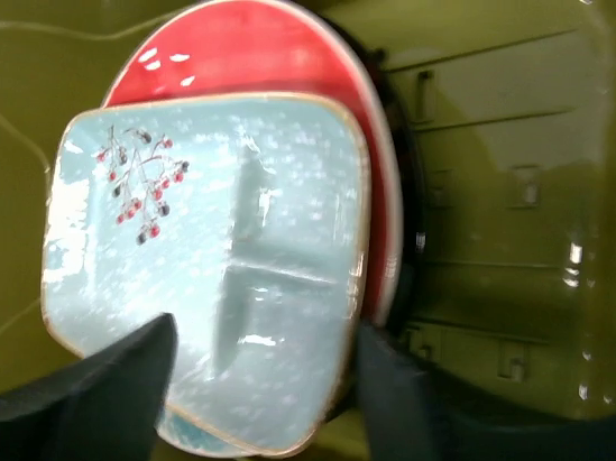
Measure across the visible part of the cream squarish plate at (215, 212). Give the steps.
Physical size ≈ 13.6 cm
Opposite edges: (190, 421), (217, 97)
Size in the image = sqrt((217 - 190)^2 + (421 - 97)^2) = 325 px
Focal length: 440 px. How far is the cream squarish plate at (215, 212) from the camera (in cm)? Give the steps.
Depth = focal length * physical size / size in the image = 440 * 13.6 / 325 = 18.4 cm
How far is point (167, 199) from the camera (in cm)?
21.5
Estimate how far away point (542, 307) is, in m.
0.183
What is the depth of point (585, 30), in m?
0.168
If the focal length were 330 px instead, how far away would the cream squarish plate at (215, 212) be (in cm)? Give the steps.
Depth = focal length * physical size / size in the image = 330 * 13.6 / 325 = 13.8 cm
